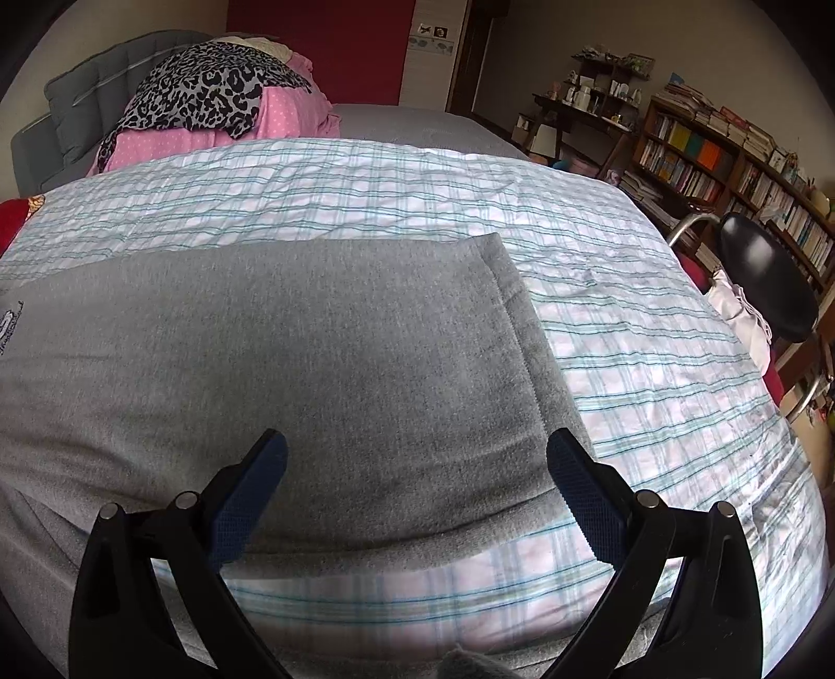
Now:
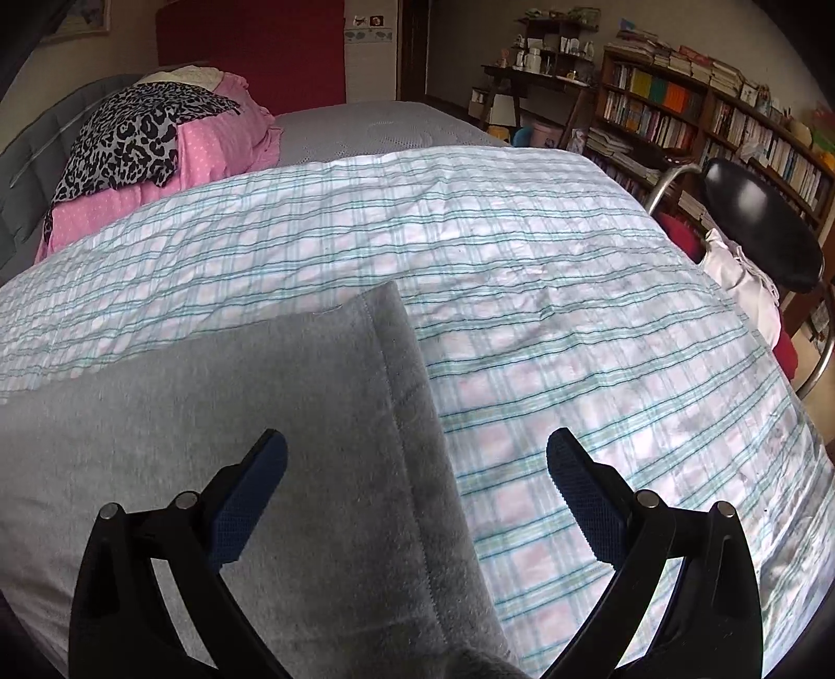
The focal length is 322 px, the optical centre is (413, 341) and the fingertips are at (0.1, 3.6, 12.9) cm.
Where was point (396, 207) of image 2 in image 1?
[482, 193]
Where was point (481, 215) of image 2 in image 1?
[544, 213]
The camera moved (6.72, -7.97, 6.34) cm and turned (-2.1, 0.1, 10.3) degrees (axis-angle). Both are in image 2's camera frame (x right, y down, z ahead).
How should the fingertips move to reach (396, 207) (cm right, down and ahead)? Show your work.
Match in image 1: (482, 193)
Lens distortion: too large to triangulate
Depth ~ 30.2 cm
Right of the camera ~ -1.8 cm
Down from the camera ~ -13.5 cm
From the fingertips = (right, down, depth) - fingertips = (-1.8, -13.5, 30.2) - (0.1, 3.6, 12.9) = (-1.9, -17.1, 17.3) cm
Between the fingers? no
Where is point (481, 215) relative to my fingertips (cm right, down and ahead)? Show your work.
Match in image 1: (544, 213)
Lens distortion: too large to triangulate
Depth ~ 30.0 cm
Right of the camera ~ 6.8 cm
Down from the camera ~ -12.7 cm
From the fingertips = (right, down, depth) - fingertips = (6.8, -12.7, 30.0) - (0.1, 3.6, 12.9) = (6.7, -16.3, 17.1) cm
Between the fingers? no
